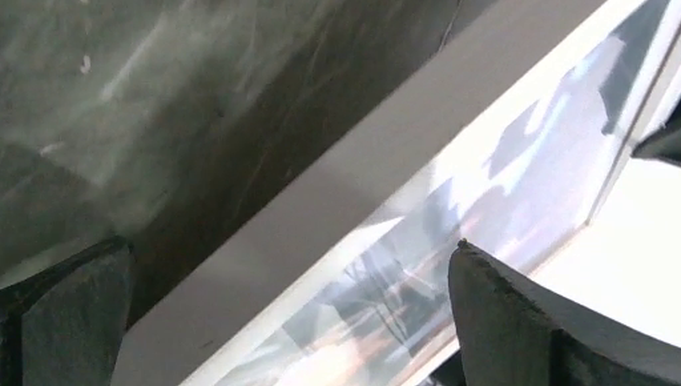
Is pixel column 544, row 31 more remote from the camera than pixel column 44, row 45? Yes.
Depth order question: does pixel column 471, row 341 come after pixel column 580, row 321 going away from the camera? Yes.
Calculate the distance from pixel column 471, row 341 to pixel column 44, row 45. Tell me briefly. Roughly 11.0cm.
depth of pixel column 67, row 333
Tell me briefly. Looks like 10.7cm.
